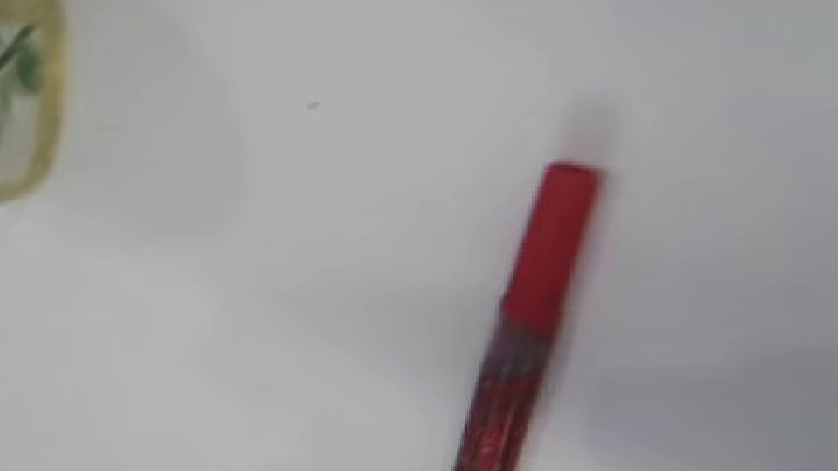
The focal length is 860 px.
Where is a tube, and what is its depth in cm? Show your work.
Location: (504, 415)
Endpoints: (471, 401), (530, 419)
Size in pixels = sqrt((530 - 471)^2 + (419 - 401)^2) = 62 px
True size ≈ 1.4 cm
Distance = focal length * true size / size in pixels = 860 * 1.4 / 62 = 19.4 cm
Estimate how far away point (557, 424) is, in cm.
20.1
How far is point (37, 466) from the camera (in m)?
0.269
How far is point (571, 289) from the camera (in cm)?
18.9
